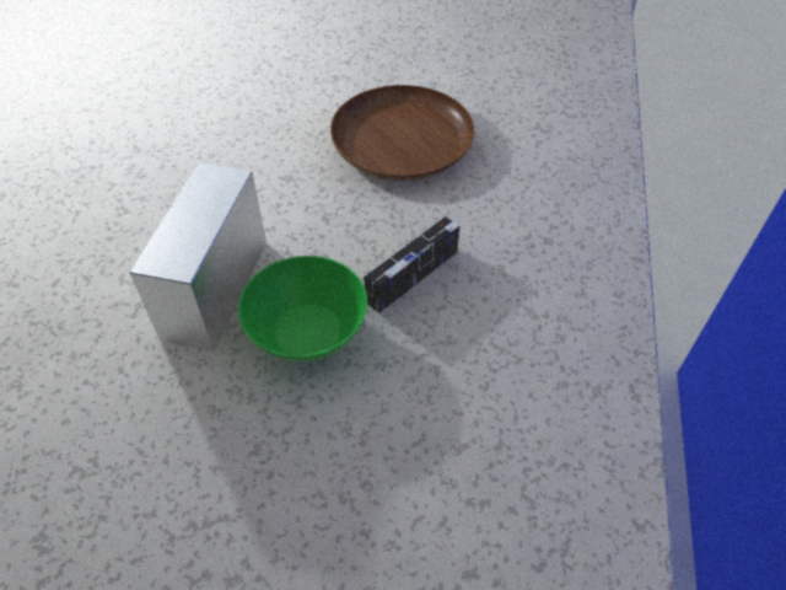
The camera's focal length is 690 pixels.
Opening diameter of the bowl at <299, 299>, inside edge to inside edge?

0.091 meters

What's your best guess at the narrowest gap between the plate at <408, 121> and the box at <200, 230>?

0.111 meters

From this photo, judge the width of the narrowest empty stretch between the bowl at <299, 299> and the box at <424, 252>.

0.009 meters

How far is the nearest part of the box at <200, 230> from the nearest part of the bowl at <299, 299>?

0.017 meters

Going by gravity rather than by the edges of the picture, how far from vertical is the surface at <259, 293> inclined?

29 degrees

